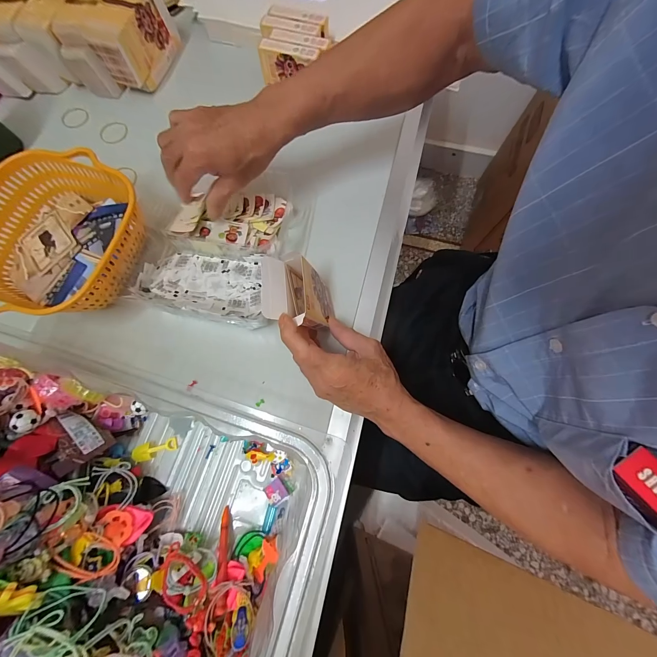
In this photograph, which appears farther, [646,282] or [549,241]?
[549,241]

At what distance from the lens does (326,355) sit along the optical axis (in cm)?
28.0

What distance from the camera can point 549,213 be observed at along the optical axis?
22.6cm

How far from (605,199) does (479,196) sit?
3.453 feet

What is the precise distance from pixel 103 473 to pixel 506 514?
410 millimetres

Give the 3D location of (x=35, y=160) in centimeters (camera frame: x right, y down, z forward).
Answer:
(-37.4, -21.4, 37.0)

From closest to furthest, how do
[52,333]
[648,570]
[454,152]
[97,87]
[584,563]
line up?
1. [648,570]
2. [584,563]
3. [52,333]
4. [97,87]
5. [454,152]

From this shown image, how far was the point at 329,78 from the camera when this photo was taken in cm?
29.2

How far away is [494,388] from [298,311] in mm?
223

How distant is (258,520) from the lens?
12.90 inches

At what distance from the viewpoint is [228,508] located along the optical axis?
33.0 cm

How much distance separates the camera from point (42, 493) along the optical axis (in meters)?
0.267

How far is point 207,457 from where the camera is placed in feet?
1.136

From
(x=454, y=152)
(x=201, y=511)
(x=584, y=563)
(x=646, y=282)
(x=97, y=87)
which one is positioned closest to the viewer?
(x=646, y=282)

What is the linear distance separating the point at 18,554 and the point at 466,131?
60.55 inches

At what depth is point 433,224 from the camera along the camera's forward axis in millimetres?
1221

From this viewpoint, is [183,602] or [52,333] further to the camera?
[52,333]

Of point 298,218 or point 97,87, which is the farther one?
point 97,87

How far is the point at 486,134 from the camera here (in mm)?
1136

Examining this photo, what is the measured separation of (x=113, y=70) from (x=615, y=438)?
0.761 metres

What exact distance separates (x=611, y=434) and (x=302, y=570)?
0.229 metres

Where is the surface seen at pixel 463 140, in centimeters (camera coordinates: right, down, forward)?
(54.3, -75.8, 116.9)

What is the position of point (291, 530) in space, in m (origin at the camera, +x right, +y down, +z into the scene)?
(-0.041, 0.220, 0.317)
